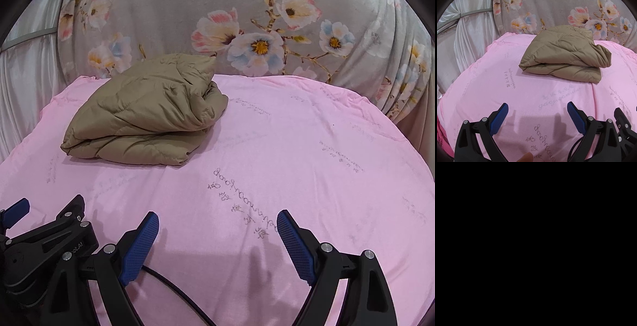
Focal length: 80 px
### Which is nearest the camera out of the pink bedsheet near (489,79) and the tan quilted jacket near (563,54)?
the tan quilted jacket

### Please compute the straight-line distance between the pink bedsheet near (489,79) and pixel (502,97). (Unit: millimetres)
approx. 117 mm

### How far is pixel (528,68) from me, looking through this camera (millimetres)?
approx. 218 mm

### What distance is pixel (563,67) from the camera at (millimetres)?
approx. 183 mm

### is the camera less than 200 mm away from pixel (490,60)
no

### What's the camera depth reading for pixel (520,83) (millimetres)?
approx. 213 mm

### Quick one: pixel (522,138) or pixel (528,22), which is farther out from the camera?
pixel (528,22)

